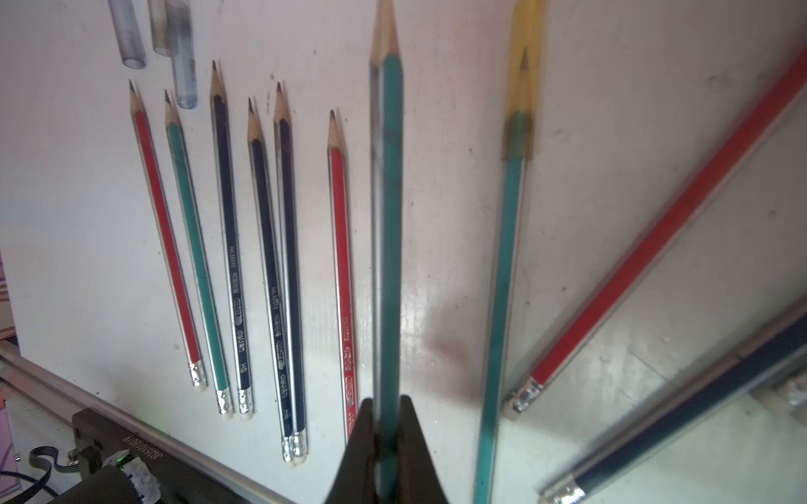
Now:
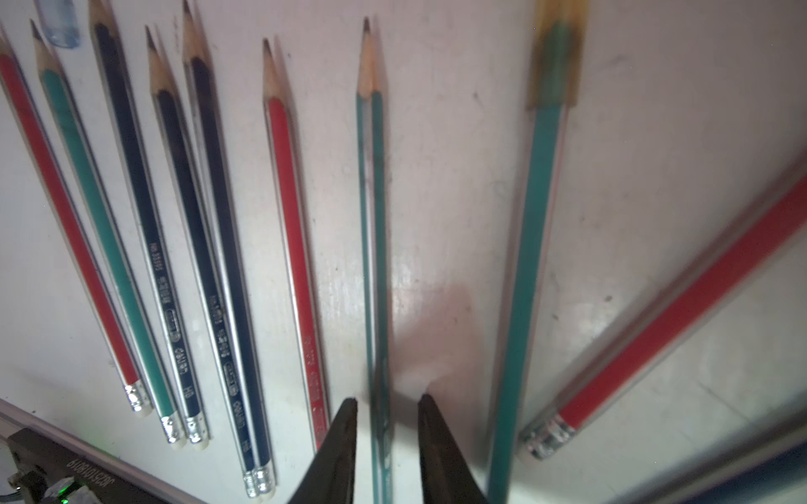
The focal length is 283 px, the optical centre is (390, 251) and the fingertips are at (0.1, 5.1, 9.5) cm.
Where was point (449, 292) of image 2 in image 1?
[452, 285]
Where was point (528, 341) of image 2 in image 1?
[508, 320]
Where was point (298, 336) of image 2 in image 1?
[337, 319]
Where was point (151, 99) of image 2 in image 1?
[246, 145]
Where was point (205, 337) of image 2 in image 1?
[262, 321]
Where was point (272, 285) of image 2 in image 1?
[319, 280]
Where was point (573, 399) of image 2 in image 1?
[542, 364]
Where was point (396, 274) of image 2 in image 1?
[414, 271]
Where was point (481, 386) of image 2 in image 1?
[475, 357]
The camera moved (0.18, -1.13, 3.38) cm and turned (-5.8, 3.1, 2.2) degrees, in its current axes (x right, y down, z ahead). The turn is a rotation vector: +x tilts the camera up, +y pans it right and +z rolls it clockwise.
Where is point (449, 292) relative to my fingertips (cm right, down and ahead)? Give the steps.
Same point in image 1: (452, 285)
Lens distortion: small
Corrected for the turn = (452, 285) rotated by (5.8, -3.1, -2.2) degrees = (436, 254)
Shift in y = 254 - 292 = -38 px
Pixels from centre = 254 - 251 = 3 px
Depth = (focal length × move down - pixels from centre × move ahead) / shift = (283 × (-1.13) - 3 × 3.38) / (-38) = (-319.79 - 10.14) / (-38) = -329.93 / (-38) = 8.7 cm
Right of the camera = (x - centre x) × depth / focal length = (449 - 390) × 8.7 / 283 = 1.8 cm
Down from the camera = (y - centre y) × depth / focal length = (292 - 251) × 8.7 / 283 = 1.3 cm
From the fingertips = (right, down, depth) - fingertips = (1.8, 1.3, 8.7) - (0.1, 5.1, 9.5) = (1.7, -3.8, -0.8) cm
Would the fingertips close on that exact spot? no
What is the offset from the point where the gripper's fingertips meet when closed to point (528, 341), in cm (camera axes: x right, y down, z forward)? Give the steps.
Same point in image 1: (508, 320)
Lens distortion: small
Corrected for the turn = (508, 320) rotated by (5.8, -3.1, -2.2) degrees = (490, 285)
Shift in y = 285 - 341 = -56 px
Pixels from centre = 285 - 251 = 34 px
Depth = (focal length × move down - pixels from centre × move ahead) / shift = (283 × (-1.13) - 34 × 3.38) / (-56) = (-319.79 - 114.92) / (-56) = -434.71 / (-56) = 7.8 cm
Right of the camera ≈ 3.8 cm
Down from the camera ≈ 2.3 cm
From the fingertips = (right, down, depth) - fingertips = (3.8, 2.3, 7.8) - (0.1, 5.1, 9.5) = (3.7, -2.8, -1.7) cm
Would the fingertips close on that exact spot? no
